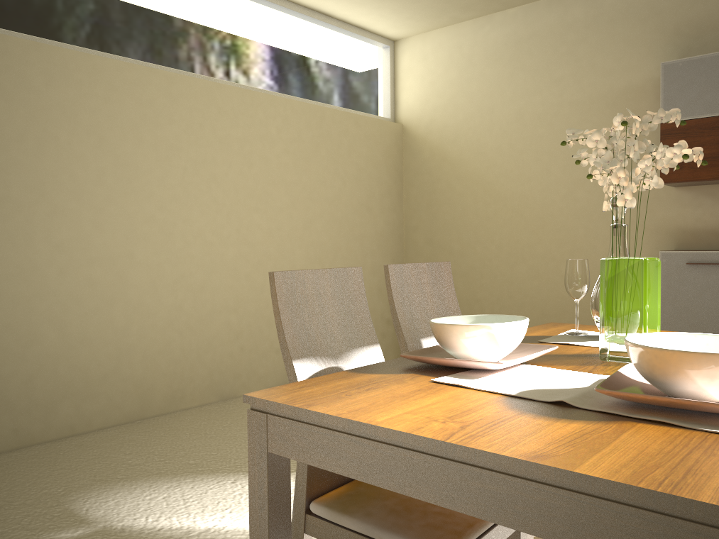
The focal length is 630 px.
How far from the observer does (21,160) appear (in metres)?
3.37

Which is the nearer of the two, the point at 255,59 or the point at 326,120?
the point at 255,59

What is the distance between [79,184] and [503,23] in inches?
140

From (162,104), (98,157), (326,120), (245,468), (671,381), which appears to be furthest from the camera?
(326,120)

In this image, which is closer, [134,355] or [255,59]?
[134,355]

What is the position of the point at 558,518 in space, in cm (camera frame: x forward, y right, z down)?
(82, 26, 32)

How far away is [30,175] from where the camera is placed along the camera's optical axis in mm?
3407

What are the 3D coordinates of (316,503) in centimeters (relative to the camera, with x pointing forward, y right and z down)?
(148, -10, 55)

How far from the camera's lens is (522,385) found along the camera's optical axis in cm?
126

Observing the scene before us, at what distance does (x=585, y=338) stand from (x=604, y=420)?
888mm

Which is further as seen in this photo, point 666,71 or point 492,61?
point 492,61

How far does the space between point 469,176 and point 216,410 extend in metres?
2.89

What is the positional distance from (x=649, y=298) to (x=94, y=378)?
321 centimetres

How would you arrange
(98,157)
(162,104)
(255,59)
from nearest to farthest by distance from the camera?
(98,157), (162,104), (255,59)

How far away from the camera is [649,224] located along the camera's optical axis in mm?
4498

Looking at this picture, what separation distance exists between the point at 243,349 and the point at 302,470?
10.2ft

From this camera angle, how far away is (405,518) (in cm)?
137

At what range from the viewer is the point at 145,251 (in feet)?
12.9

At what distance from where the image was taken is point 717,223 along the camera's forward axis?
13.8ft

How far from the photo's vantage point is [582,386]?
123 cm

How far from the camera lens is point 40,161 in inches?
136

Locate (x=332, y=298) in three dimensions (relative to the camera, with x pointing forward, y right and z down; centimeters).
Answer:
(169, -7, 8)

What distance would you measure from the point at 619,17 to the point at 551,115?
82 centimetres
